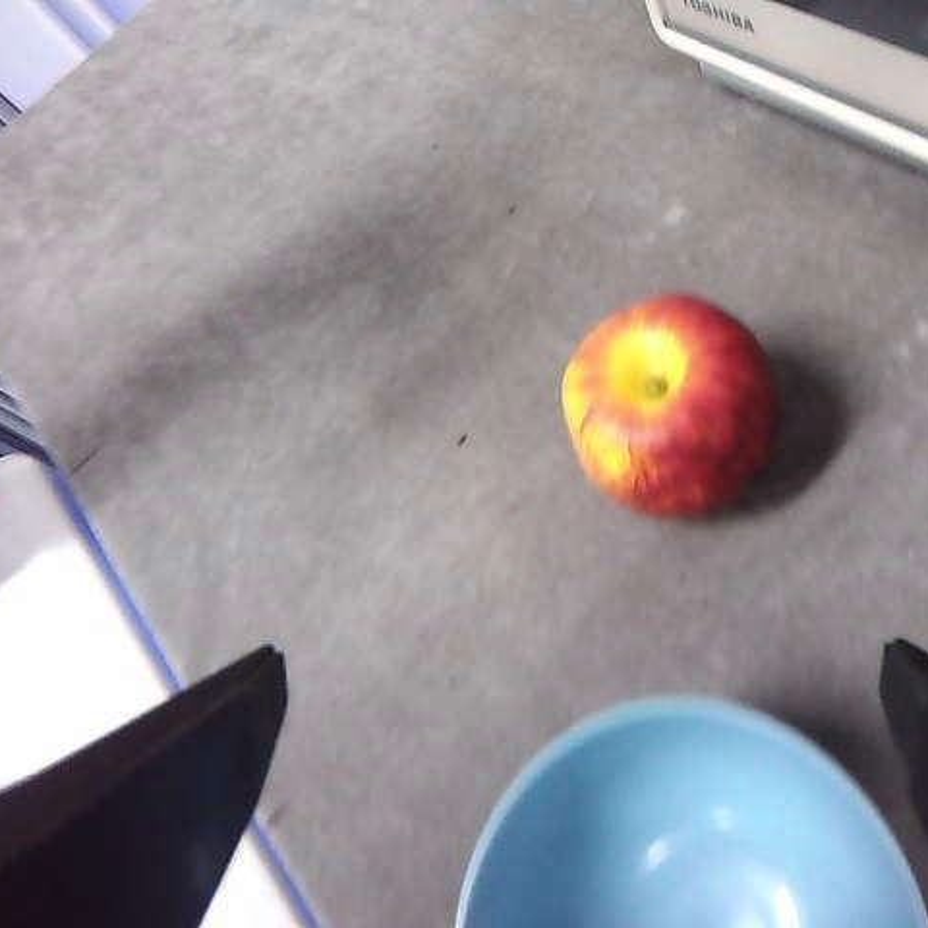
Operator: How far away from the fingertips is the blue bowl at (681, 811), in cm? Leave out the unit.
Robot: 16.7
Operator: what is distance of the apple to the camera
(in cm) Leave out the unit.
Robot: 27.9
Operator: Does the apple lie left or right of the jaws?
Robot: right
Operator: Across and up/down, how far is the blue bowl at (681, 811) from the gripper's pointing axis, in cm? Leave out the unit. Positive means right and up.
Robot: (2.9, -12.5)
